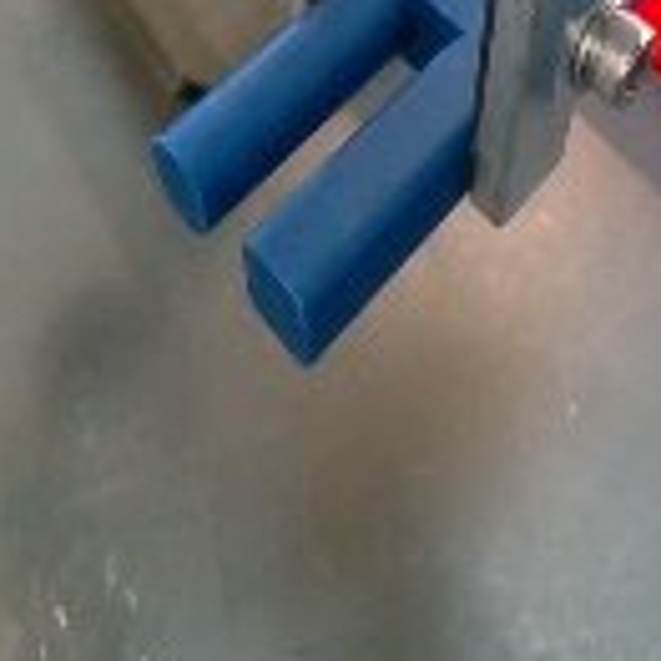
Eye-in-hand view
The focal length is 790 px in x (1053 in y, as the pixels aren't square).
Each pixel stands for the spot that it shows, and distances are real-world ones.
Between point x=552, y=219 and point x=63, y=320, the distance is 6.0 inches.
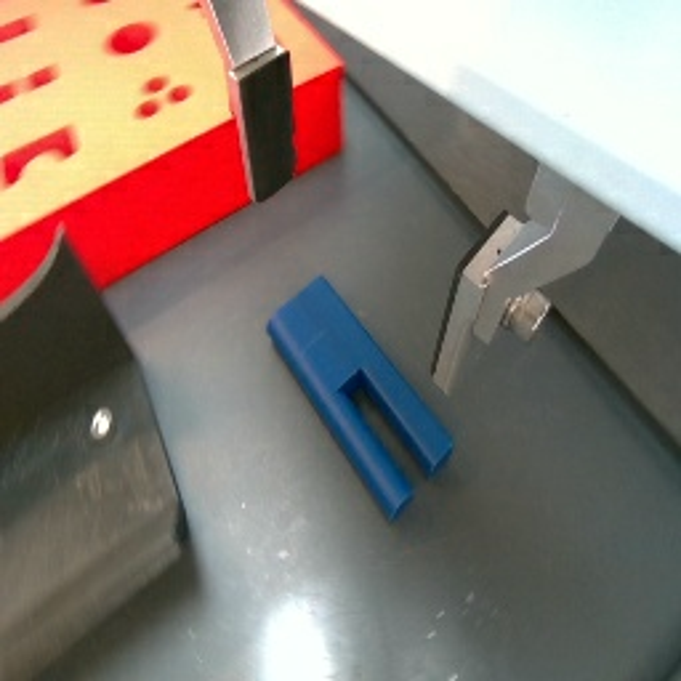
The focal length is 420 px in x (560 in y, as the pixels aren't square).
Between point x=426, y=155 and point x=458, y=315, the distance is 7.6 inches.
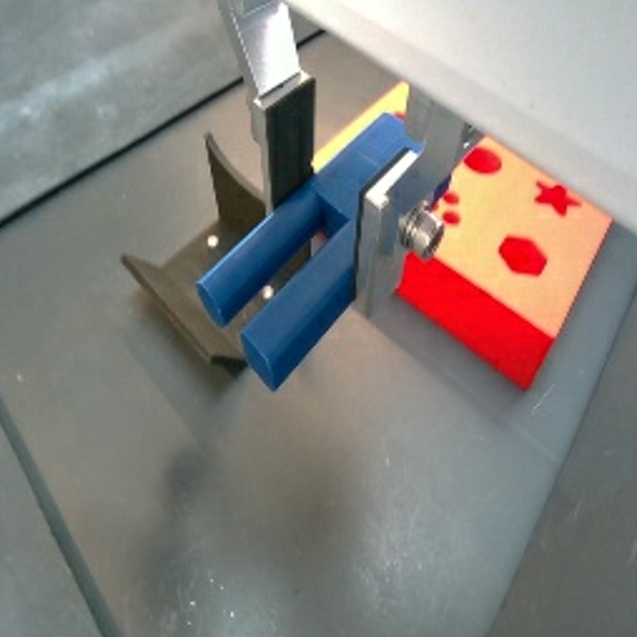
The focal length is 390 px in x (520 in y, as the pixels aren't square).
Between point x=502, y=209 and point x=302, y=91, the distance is 9.8 inches.
